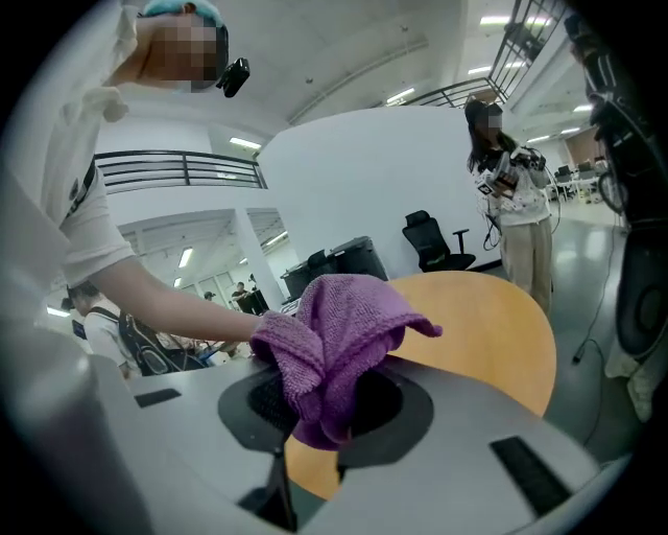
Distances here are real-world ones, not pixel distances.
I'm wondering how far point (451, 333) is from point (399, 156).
Roughly 2.37 m.
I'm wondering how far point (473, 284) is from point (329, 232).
Roughly 2.34 m.
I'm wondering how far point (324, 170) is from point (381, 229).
Roughly 1.35 m.
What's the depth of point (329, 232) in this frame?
Roughly 2.65 m.
